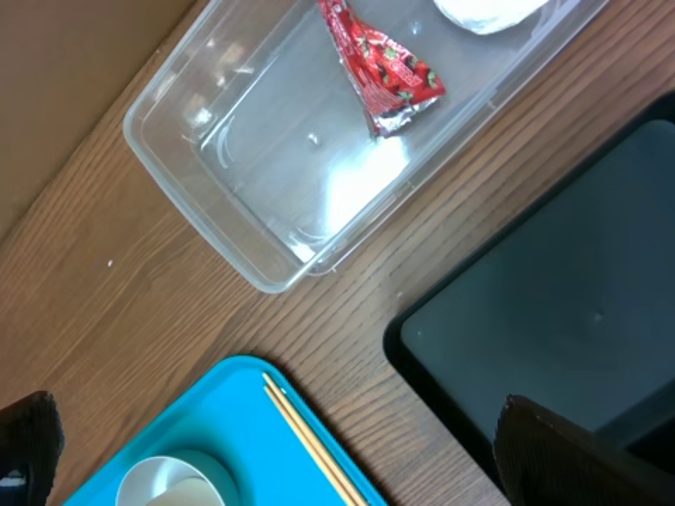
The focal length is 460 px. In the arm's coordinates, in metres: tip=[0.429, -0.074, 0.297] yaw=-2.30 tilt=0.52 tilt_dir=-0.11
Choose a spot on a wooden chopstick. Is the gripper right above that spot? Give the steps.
Wooden chopstick: at (325, 461)
Spot straight below the gripper: (392, 287)
Gap right in the image ~ -0.055 m
Gap up in the image ~ -0.156 m
Image right, in the arm's axes = (cos(yaw), sin(yaw)) = (cos(-2.30), sin(-2.30)) = (-0.666, -0.746)
Image up, in the arm's axes = (-sin(yaw), cos(yaw)) = (0.746, -0.666)
Move = gap right * image right + gap up * image up = -0.055 * (-0.666, -0.746) + (-0.156) * (0.746, -0.666) = (-0.080, 0.145) m
Goal = tip + move = (0.429, -0.074) + (-0.080, 0.145) = (0.349, 0.071) m
Length of the move = sqrt((-0.080)**2 + 0.145**2) = 0.166 m
Lined up (within 0.02 m)? 0.166 >= 0.02, so no
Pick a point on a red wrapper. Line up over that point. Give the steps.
Red wrapper: at (397, 83)
Spot straight below the gripper: (392, 287)
Gap right in the image ~ 0.006 m
Gap up in the image ~ 0.163 m
Image right, in the arm's axes = (cos(yaw), sin(yaw)) = (cos(-2.30), sin(-2.30)) = (-0.666, -0.746)
Image up, in the arm's axes = (-sin(yaw), cos(yaw)) = (0.746, -0.666)
Move = gap right * image right + gap up * image up = 0.006 * (-0.666, -0.746) + 0.163 * (0.746, -0.666) = (0.118, -0.113) m
Goal = tip + move = (0.429, -0.074) + (0.118, -0.113) = (0.547, -0.187) m
Length of the move = sqrt(0.118**2 + (-0.113)**2) = 0.163 m
Lined up to begin with (within 0.02 m)? 0.163 >= 0.02, so no
